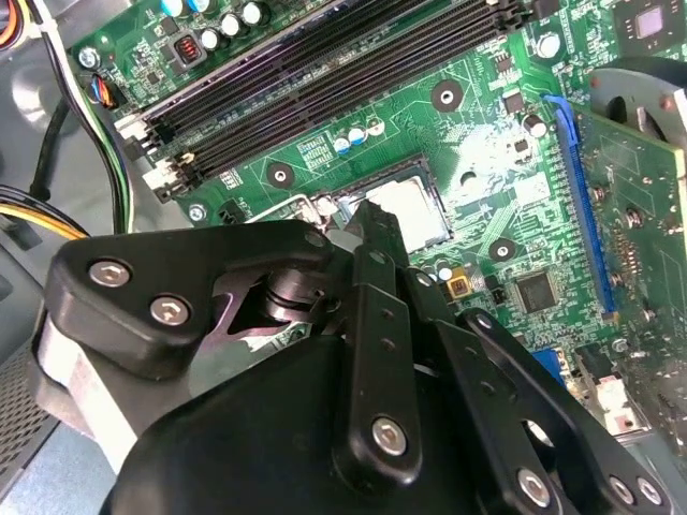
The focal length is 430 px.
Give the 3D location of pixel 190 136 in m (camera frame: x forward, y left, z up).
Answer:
(0.175, 0.063, 0.049)

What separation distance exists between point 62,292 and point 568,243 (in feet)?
0.639

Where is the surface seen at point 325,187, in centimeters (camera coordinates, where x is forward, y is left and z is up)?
(18.7, 0.7, 3.0)

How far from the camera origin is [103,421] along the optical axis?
6.8 centimetres

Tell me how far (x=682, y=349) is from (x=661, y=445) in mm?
85

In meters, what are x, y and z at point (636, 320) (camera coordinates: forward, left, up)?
(0.172, -0.120, -0.027)

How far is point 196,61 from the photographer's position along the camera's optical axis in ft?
0.514

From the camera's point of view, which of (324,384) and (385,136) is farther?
(385,136)

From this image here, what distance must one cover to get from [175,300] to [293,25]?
0.116 meters

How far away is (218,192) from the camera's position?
0.191 metres

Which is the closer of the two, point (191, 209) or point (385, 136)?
point (385, 136)

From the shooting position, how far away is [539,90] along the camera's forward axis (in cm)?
16.2

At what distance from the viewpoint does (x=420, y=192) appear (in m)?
0.179

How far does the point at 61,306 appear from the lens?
0.068 metres

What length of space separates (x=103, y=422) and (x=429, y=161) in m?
0.150

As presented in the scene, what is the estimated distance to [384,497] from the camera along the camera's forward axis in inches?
2.40

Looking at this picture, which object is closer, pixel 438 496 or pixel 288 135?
pixel 438 496

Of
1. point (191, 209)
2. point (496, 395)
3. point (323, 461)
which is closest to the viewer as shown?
point (323, 461)

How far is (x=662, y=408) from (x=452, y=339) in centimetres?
14.9

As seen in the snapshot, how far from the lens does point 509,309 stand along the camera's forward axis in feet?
0.701

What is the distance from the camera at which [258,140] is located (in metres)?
0.173

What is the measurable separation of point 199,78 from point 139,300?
0.377 feet

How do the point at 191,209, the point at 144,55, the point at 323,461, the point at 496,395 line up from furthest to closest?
the point at 191,209
the point at 144,55
the point at 496,395
the point at 323,461
